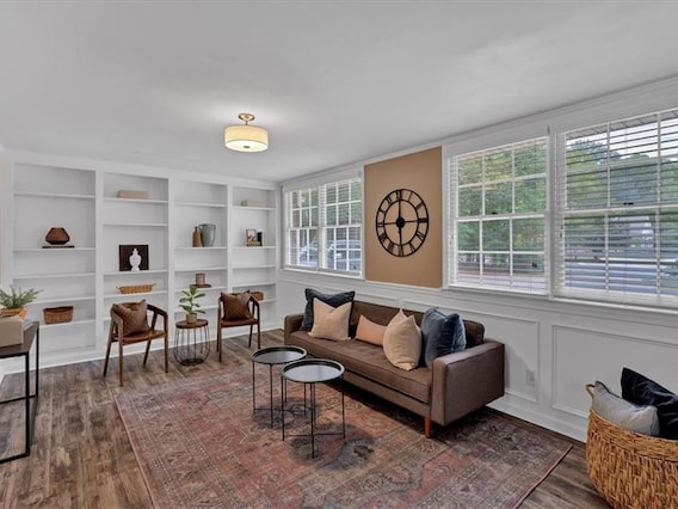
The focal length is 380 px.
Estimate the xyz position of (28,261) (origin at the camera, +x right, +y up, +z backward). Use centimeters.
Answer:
(-378, -8, -466)

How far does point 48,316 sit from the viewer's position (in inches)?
178

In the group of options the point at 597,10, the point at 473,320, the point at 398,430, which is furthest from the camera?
the point at 473,320

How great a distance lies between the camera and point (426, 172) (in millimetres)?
3963

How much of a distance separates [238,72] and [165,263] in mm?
3902

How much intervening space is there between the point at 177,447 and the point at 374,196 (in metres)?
3.23

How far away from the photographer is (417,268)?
13.4 ft

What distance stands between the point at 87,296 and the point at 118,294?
35 cm

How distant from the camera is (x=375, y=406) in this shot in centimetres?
334

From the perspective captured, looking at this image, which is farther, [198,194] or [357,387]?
[198,194]

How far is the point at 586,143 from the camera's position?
9.33ft

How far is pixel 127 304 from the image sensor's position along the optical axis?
4.55 metres

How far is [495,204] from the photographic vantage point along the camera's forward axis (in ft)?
11.2

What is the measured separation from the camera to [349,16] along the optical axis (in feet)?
5.79

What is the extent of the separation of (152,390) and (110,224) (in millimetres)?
2400

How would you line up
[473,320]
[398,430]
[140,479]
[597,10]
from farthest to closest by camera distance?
[473,320], [398,430], [140,479], [597,10]

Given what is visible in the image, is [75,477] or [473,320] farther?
[473,320]

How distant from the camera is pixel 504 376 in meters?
3.23

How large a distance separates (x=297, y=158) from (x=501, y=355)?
3.16 meters

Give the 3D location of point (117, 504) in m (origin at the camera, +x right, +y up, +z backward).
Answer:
(-1.23, -1.39, -2.12)

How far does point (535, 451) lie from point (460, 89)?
2.58 meters

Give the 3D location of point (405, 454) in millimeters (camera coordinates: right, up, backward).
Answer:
(456, -1373, -2592)

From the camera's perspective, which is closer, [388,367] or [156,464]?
[156,464]
